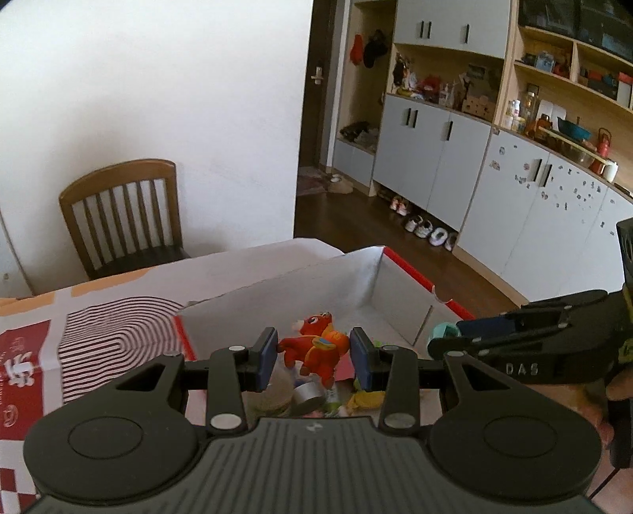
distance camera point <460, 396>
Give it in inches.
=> Roughly 2.5 inches
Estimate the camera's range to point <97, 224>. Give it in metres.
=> Roughly 0.878 metres
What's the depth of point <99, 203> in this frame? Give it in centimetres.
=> Roughly 85.1 centimetres
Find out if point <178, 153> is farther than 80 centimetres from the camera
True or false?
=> True
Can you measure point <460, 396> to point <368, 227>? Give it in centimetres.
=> Roughly 223.6 centimetres
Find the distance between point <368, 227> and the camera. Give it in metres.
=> Roughly 2.245 metres
